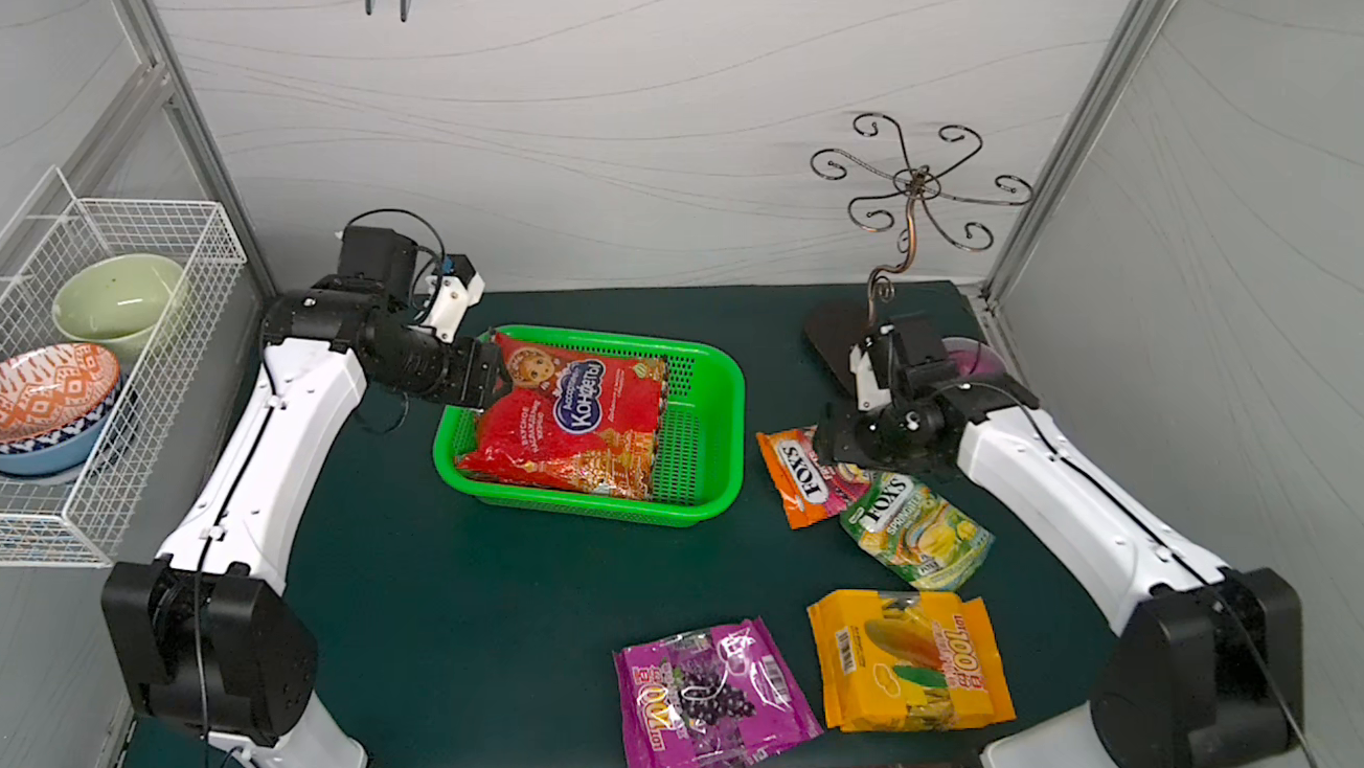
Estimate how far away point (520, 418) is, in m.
0.960
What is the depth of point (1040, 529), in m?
0.542
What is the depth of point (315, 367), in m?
0.539
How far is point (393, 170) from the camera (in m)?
1.098
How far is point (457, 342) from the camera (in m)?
0.731
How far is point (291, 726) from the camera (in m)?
0.487
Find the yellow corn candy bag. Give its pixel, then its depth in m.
(890, 660), 0.808 m
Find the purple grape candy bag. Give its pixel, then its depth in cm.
(714, 700), 78.5 cm
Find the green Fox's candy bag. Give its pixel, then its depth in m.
(916, 532), 0.936 m
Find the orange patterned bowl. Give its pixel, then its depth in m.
(33, 392), 0.648 m
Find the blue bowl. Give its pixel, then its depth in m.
(64, 449), 0.582 m
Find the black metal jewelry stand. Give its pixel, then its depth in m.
(916, 186), 0.917 m
